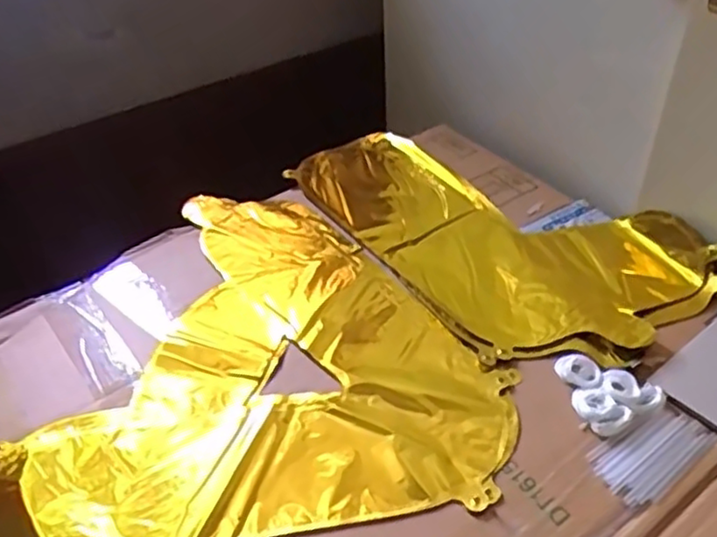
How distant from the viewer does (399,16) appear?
3.394 ft

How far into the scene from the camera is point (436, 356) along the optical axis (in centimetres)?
55.4

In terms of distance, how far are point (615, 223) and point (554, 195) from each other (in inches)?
2.86

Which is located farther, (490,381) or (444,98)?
(444,98)

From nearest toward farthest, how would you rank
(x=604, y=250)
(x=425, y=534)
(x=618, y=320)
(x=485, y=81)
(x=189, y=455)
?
(x=425, y=534) → (x=189, y=455) → (x=618, y=320) → (x=604, y=250) → (x=485, y=81)

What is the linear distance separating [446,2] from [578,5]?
209mm

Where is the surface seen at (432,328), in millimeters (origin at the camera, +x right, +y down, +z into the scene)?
(64, 51, 580)

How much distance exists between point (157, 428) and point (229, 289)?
0.480 ft

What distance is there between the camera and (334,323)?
0.583 metres

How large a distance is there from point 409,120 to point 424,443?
764 millimetres

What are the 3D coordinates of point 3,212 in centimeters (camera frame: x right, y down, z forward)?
(-50.2, -7.9, 98.0)

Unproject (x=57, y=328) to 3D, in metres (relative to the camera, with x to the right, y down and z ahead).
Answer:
(-0.271, 0.054, 0.621)

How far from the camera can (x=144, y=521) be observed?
0.466 metres

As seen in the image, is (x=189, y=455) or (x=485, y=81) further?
(x=485, y=81)

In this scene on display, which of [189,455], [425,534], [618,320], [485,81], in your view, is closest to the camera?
[425,534]

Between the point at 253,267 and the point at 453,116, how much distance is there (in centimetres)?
63.6

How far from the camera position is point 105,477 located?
19.56 inches

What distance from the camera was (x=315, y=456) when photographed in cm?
48.8

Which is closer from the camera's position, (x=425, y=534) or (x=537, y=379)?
(x=425, y=534)

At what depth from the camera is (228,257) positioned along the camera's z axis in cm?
65.5

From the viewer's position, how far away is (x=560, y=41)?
1093mm

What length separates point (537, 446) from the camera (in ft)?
1.608

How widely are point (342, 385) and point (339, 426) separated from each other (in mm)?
38
